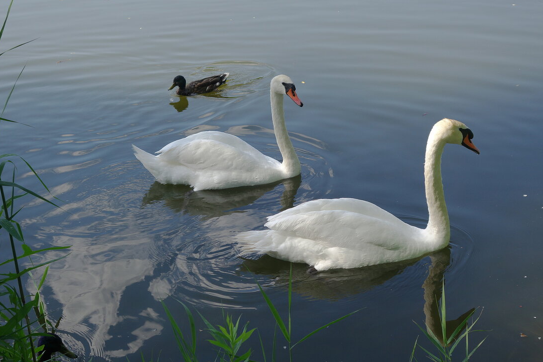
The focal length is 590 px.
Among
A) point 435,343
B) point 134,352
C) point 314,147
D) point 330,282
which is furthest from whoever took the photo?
point 314,147

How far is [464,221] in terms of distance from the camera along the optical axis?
5.86 meters

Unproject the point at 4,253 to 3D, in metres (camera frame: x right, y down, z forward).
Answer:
(-2.56, 0.69, 5.62)

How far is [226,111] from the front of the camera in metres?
9.55

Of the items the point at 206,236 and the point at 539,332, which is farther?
the point at 206,236

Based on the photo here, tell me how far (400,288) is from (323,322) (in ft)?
2.76

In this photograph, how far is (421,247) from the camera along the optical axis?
5.27 m

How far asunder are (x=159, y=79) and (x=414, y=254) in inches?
286

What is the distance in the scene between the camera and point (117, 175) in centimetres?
732

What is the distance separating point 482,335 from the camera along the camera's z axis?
4.32 m

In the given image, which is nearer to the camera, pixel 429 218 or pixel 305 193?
pixel 429 218

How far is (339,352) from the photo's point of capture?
417cm

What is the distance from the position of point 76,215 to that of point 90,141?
2244 millimetres

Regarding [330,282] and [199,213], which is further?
[199,213]

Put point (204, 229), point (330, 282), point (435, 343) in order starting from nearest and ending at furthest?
point (435, 343) < point (330, 282) < point (204, 229)

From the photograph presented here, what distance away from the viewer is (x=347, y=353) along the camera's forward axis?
4.15m

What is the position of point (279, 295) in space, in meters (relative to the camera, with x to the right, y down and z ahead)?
(0.06, 0.93, 4.80)

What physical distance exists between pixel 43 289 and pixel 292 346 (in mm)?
2376

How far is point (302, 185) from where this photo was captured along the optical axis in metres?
7.07

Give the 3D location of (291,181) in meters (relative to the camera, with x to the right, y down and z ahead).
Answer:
(0.24, 0.01, 7.21)

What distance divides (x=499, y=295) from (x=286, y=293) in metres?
1.73

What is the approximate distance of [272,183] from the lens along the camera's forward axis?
7.21 meters

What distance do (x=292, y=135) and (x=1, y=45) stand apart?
28.1 feet
